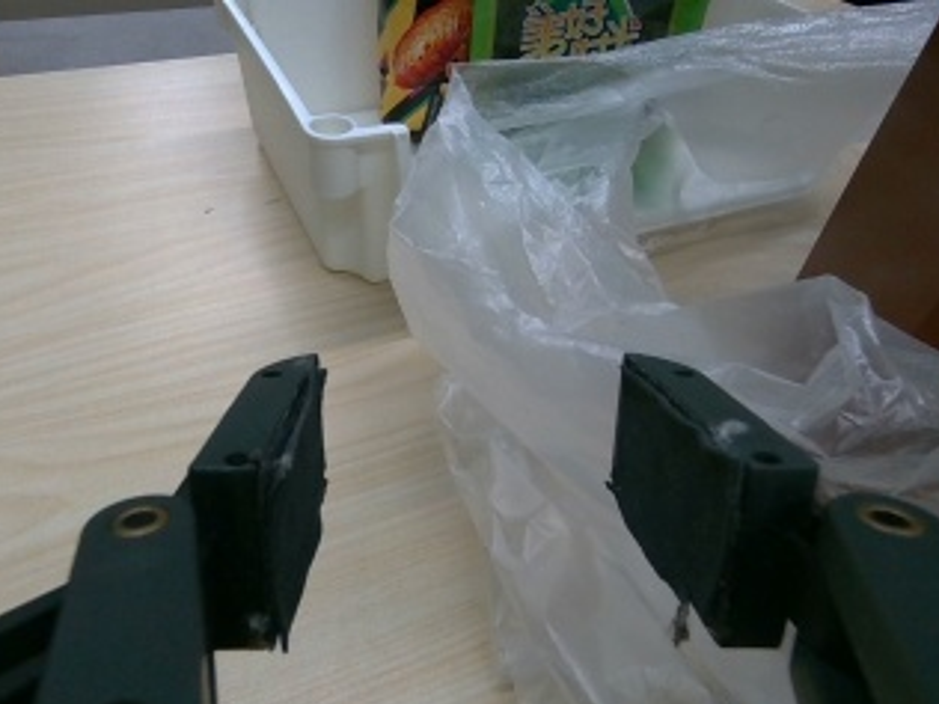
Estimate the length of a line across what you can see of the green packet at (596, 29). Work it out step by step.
True size ≈ 10.7 cm
Opposite edges: (473, 29), (690, 29)
Apparent size = 690 - 473 = 217 px
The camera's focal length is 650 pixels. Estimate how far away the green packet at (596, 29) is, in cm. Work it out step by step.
Depth = focal length * true size / apparent size = 650 * 10.7 / 217 = 32.1 cm
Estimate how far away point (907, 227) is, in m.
0.125
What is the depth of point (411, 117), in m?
0.359
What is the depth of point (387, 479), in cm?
22.1
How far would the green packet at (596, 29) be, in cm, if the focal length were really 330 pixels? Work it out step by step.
Depth = focal length * true size / apparent size = 330 * 10.7 / 217 = 16.3 cm
